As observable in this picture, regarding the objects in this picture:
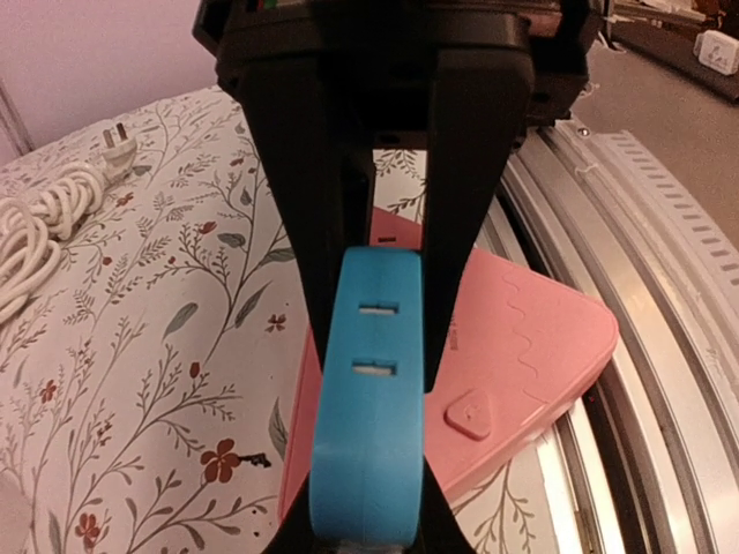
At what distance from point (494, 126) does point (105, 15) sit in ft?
2.134

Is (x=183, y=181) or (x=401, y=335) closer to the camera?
(x=401, y=335)

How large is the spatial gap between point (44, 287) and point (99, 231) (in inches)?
2.51

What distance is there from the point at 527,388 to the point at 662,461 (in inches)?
2.88

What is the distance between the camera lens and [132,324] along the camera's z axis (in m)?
0.191

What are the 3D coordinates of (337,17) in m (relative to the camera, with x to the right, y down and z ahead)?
(-0.006, -0.054, 0.072)

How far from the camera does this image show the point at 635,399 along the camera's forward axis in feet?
0.425

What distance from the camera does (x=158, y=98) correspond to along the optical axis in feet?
1.748

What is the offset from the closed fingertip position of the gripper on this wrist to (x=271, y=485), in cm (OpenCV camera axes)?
(-3.5, 2.6, 3.6)

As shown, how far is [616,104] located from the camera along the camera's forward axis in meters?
0.307

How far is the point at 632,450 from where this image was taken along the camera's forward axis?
0.388ft

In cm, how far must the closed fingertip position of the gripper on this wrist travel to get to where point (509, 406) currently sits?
4.8

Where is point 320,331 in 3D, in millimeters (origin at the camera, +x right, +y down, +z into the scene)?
(-11, 14, 93)

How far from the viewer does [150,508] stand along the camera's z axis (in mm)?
122

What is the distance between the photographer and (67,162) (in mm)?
390

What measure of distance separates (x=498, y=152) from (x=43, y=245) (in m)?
0.310

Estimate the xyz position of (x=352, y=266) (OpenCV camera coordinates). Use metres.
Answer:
(-0.003, -0.001, 0.081)

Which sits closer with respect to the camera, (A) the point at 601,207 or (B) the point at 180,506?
(B) the point at 180,506

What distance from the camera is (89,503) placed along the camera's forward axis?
0.399 feet

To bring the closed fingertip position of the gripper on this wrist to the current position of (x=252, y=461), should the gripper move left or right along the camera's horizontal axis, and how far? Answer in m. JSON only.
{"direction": "left", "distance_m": 0.044}

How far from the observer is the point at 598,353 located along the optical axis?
11.7 cm

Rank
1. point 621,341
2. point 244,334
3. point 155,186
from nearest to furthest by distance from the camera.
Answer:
point 621,341, point 244,334, point 155,186

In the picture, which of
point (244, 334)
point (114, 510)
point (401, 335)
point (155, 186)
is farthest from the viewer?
point (155, 186)

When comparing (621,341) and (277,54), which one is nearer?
(277,54)

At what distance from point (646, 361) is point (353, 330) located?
147 millimetres

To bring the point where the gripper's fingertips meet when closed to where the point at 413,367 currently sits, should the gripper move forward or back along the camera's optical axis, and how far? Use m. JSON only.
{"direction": "back", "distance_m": 0.030}

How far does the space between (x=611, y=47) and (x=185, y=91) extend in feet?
2.167
